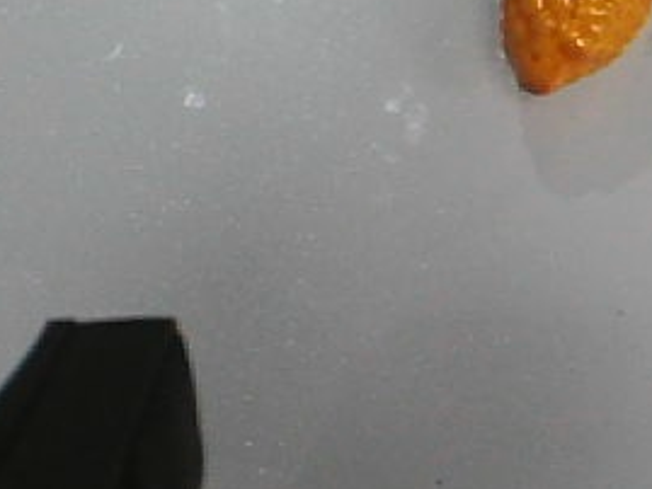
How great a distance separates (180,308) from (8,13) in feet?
0.315

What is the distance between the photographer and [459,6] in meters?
0.313

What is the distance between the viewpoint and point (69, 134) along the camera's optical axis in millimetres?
312

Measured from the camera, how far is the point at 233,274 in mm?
297

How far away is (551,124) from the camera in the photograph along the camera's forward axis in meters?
0.301

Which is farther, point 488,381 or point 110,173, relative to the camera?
point 110,173

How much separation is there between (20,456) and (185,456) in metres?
0.021

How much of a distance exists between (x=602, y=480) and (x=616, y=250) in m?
0.054

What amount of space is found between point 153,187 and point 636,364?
0.413 ft

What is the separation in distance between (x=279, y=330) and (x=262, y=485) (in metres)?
0.035

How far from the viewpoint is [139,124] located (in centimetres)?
31.1

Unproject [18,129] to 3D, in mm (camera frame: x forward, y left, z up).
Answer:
(314, 78, 30)

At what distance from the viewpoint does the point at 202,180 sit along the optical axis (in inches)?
12.01

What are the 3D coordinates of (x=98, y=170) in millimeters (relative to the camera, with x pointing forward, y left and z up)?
(308, 57, 19)

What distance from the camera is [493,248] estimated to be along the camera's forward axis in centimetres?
29.3

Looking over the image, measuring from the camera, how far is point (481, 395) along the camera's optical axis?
283 mm

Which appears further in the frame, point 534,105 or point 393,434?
point 534,105

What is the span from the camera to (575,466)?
0.906 ft

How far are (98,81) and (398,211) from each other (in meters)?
0.087

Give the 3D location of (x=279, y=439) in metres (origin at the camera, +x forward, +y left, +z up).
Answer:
(0.285, 0.010, -0.044)
